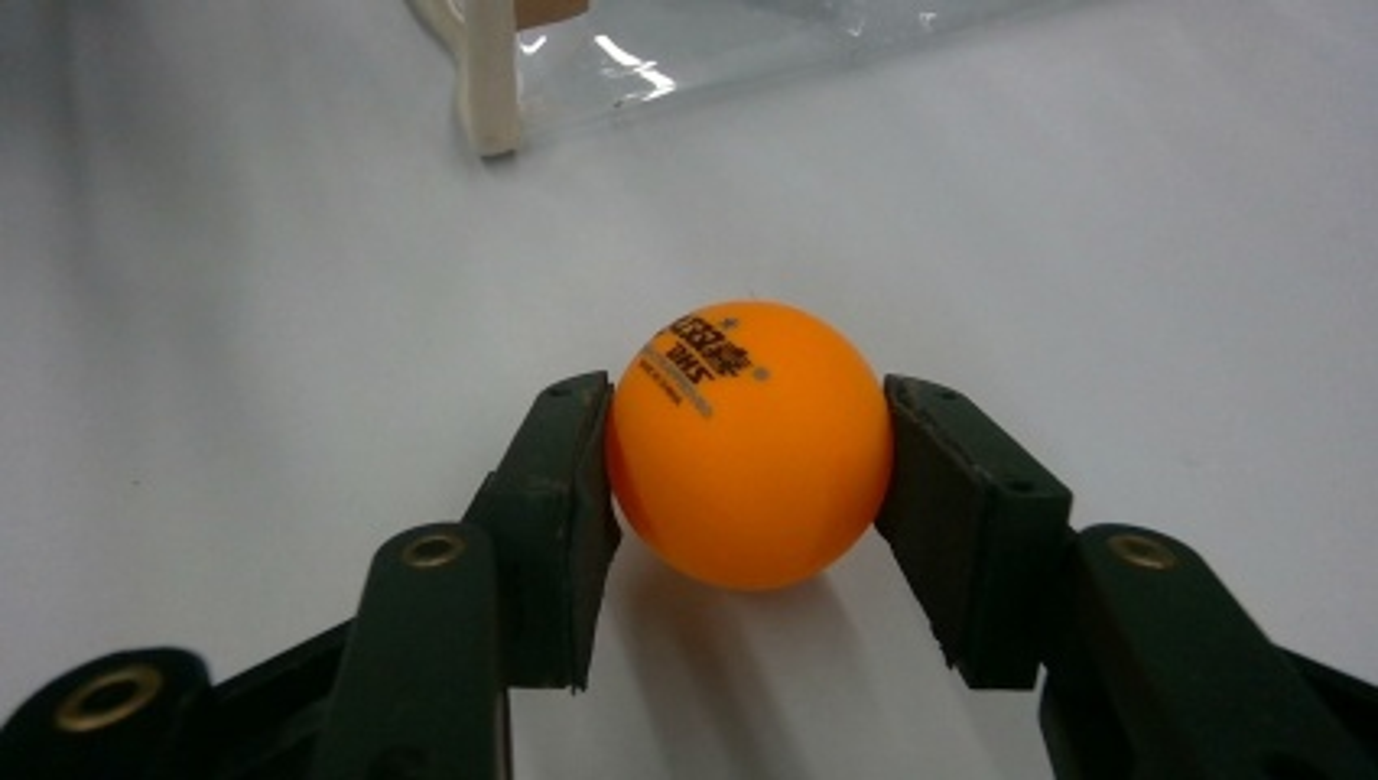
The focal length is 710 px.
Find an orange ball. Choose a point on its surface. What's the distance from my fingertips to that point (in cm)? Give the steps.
Where the fingertips would meet: pixel (743, 430), depth ≈ 11.2 cm
Orange ball: pixel (749, 420), depth ≈ 6.9 cm
Forward = object depth − fingertip depth = 6.9 − 11.2 = -4.3 cm
Right of the fingertips ≈ -0.3 cm
Down from the fingertips ≈ -0.3 cm
Straight-line distance = √(forward² + right² + down²) = √((-4.3)² + (-0.3)² + (-0.3)²) = 4.3 cm
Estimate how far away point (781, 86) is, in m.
0.180
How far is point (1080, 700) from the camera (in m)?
0.063
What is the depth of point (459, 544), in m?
0.065
